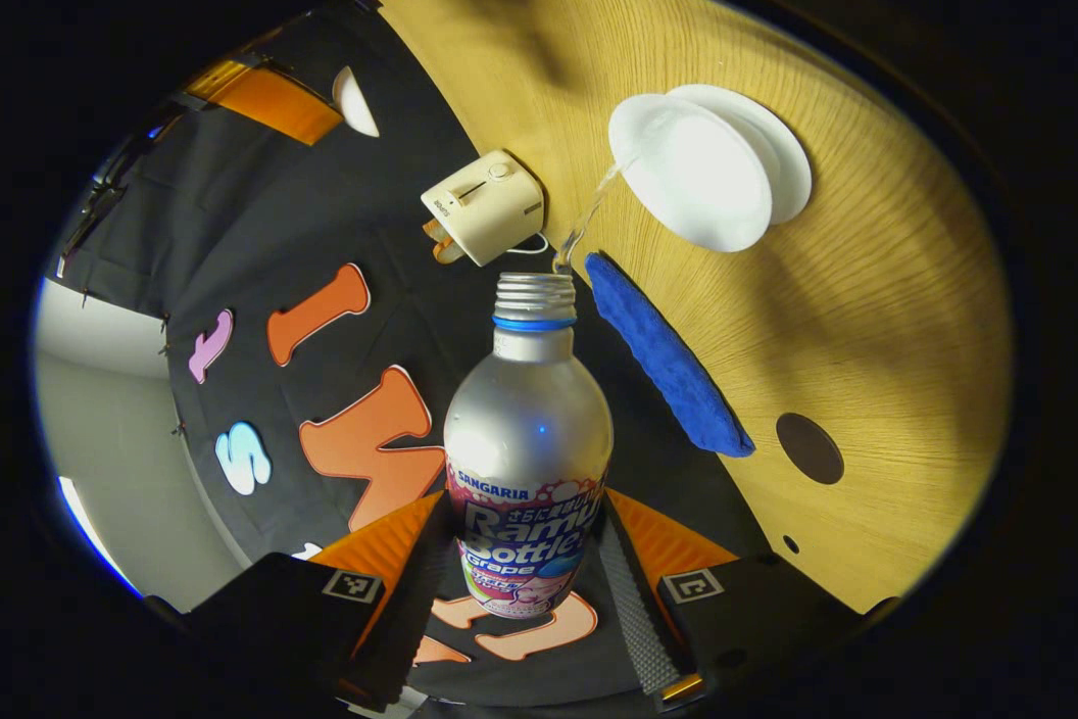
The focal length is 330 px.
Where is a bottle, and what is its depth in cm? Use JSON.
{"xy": [530, 427], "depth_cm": 9.5}
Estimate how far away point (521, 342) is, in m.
0.10
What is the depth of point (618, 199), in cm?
27.0
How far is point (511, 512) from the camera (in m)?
0.10
